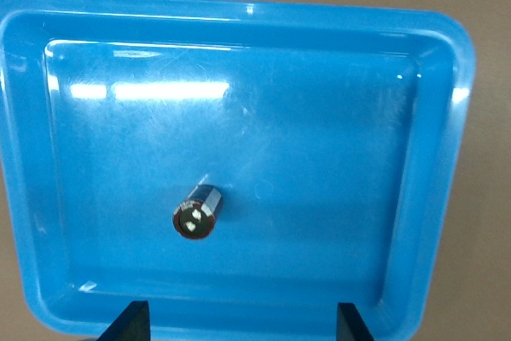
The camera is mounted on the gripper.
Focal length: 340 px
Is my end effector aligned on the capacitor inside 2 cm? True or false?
false
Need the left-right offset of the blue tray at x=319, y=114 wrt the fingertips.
5.4 cm to the right
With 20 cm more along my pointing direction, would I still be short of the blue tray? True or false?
false
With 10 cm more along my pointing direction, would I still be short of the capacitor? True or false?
false
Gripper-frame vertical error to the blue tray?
11.7 cm up
